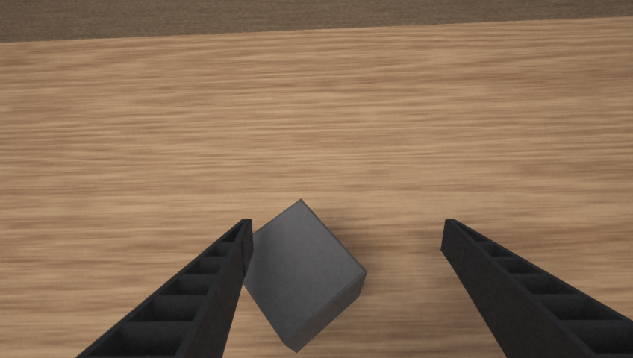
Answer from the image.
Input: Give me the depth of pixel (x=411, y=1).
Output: 1924 millimetres
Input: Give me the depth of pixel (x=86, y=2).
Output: 2061 millimetres
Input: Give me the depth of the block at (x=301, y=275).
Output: 146 millimetres
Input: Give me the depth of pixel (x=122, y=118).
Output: 278 millimetres
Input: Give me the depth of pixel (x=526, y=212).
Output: 219 millimetres
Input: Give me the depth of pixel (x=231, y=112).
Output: 277 millimetres
